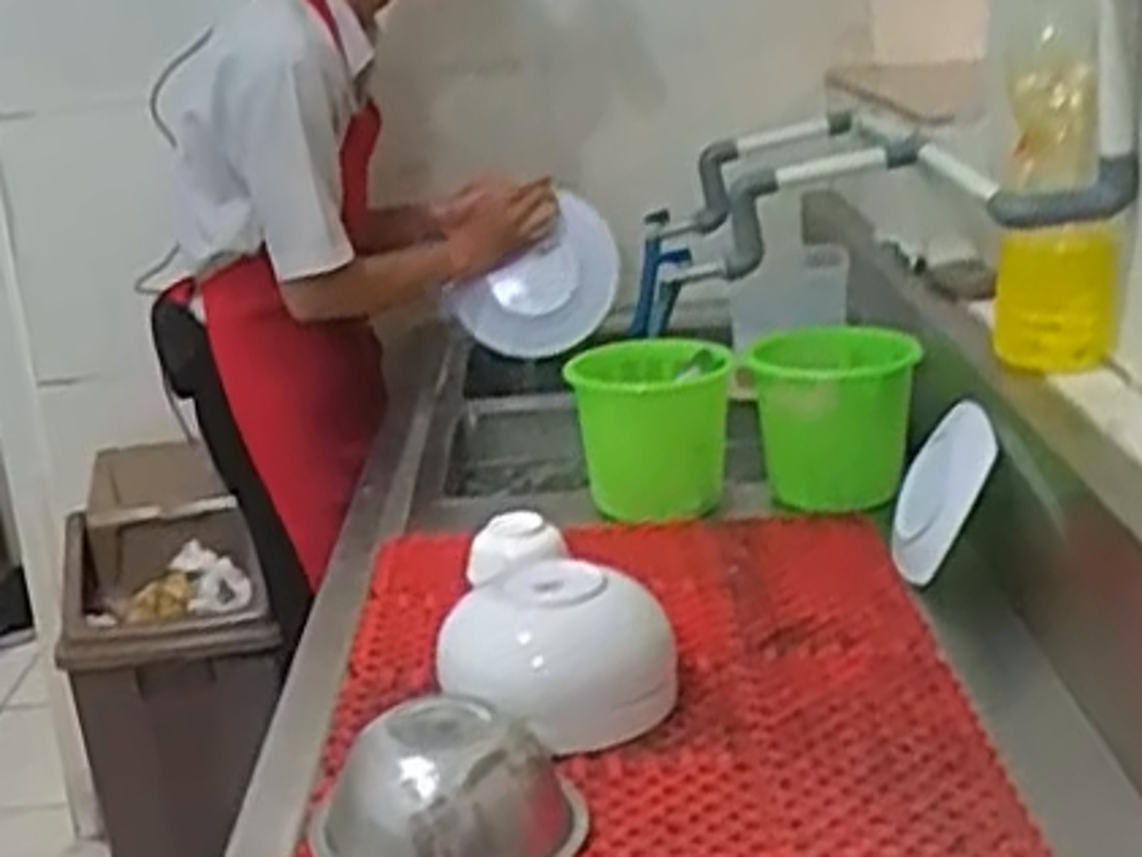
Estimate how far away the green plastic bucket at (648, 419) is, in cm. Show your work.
Edge pixels: (646, 338), (646, 523)
Physical size: about 18.0 cm
Size in pixels = 523 - 338 = 185 px
Focal length: about 1560 px
Depth = focal length * physical size / size in pixels = 1560 * 18.0 / 185 = 151.8 cm
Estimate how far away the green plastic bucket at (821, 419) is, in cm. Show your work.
Edge pixels: (832, 326), (832, 513)
Physical size: about 18.0 cm
Size in pixels = 513 - 326 = 187 px
Depth = focal length * physical size / size in pixels = 1560 * 18.0 / 187 = 150.2 cm
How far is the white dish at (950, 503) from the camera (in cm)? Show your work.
Edge pixels: (982, 406), (898, 572)
Physical size: about 15.5 cm
Size in pixels = sqrt((982 - 898)^2 + (572 - 406)^2) = 186 px
Depth = focal length * physical size / size in pixels = 1560 * 15.5 / 186 = 130.0 cm
